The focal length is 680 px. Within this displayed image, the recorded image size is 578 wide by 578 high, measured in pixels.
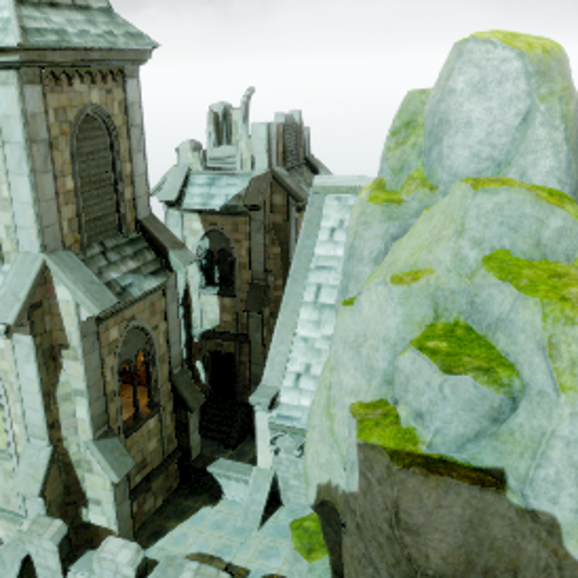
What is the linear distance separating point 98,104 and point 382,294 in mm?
11064

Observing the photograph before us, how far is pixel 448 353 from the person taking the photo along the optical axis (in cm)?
882

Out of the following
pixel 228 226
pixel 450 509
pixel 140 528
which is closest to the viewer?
pixel 450 509

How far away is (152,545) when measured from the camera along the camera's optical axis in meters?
19.6

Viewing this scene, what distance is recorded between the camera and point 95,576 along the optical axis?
16.2 metres

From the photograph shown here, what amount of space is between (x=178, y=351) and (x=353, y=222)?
981 cm

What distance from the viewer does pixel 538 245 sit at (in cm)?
956

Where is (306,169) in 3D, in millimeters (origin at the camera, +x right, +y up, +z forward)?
(734, 5749, 32836)

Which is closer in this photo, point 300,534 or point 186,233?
point 300,534

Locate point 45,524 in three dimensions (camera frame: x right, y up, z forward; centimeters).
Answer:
(-629, -603, 1676)

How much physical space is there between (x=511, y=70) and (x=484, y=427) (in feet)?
20.1

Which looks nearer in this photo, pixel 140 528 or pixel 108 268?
pixel 108 268

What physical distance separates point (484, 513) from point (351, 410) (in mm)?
2382

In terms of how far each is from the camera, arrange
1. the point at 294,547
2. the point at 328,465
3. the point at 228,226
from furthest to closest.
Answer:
the point at 228,226 → the point at 294,547 → the point at 328,465

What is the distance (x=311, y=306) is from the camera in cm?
2188

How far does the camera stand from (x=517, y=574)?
8.25 metres

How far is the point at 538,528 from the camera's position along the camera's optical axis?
8130 mm

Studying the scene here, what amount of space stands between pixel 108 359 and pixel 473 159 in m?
11.0

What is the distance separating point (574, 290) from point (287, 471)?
46.9ft

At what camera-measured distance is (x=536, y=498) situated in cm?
806

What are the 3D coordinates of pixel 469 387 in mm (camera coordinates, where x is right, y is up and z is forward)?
(2133, -1182, 8318)

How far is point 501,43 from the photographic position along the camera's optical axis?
37.5 ft

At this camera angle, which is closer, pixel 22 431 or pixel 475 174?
pixel 475 174
